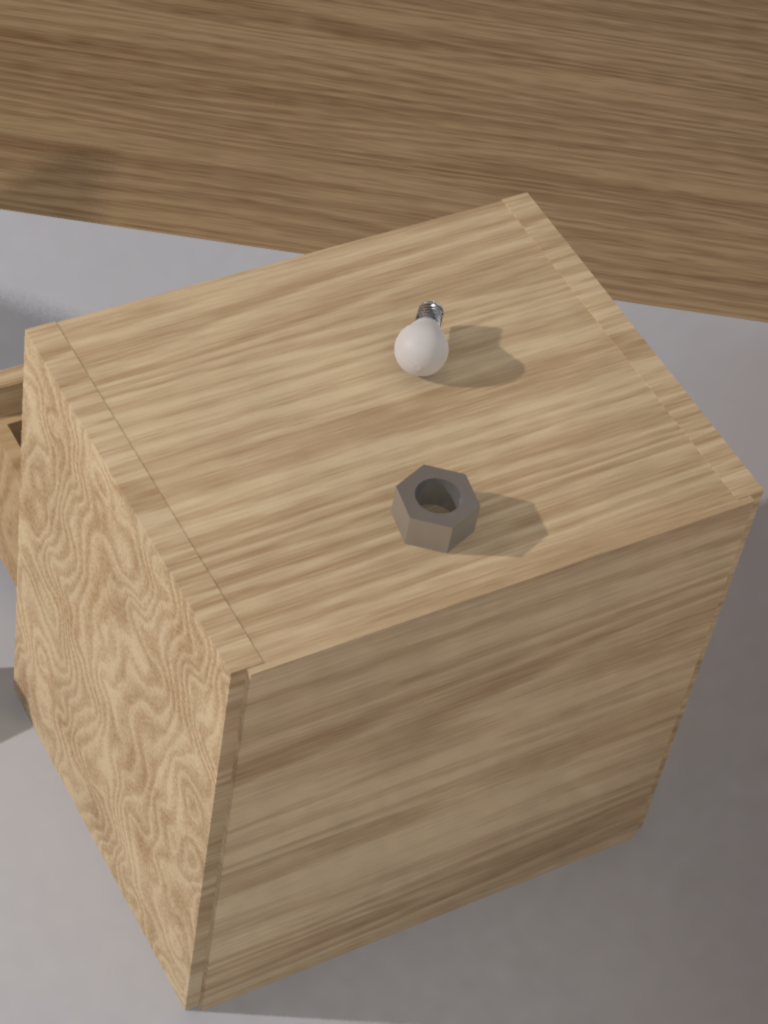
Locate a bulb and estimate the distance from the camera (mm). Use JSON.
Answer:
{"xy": [423, 342], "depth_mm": 1131}

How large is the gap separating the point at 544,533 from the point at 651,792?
0.26 metres

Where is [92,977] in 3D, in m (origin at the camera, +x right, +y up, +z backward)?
(-0.141, -0.226, -1.227)

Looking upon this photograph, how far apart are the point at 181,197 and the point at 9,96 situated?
24.3cm

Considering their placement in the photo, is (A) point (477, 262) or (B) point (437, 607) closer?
(B) point (437, 607)

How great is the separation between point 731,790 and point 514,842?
15.4 cm

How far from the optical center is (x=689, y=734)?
1.37 m

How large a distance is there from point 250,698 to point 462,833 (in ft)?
0.72

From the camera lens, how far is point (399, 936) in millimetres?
1265

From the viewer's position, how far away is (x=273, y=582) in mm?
1058

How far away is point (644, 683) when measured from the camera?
3.940ft

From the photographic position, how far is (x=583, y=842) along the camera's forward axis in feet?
4.25

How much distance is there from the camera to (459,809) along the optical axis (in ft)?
3.94

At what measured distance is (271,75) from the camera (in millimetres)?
2899

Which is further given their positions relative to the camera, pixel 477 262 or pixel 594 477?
pixel 477 262

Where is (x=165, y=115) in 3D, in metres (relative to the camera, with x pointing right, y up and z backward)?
(-0.244, 0.443, -2.829)

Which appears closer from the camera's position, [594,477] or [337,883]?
[594,477]

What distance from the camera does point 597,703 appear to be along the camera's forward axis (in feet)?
3.91
